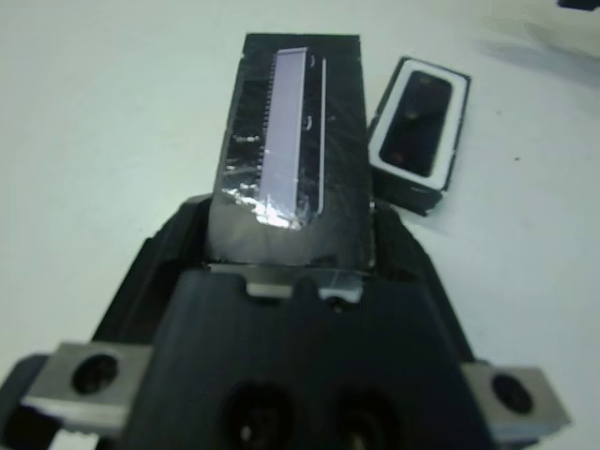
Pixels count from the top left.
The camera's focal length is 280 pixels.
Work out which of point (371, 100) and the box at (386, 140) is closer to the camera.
the box at (386, 140)
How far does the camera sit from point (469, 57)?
approx. 22.6 centimetres
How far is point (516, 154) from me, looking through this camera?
approx. 17.9 centimetres
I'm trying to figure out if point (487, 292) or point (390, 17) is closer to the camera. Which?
point (487, 292)
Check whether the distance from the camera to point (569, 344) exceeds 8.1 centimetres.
yes
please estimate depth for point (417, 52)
approx. 22.8 centimetres
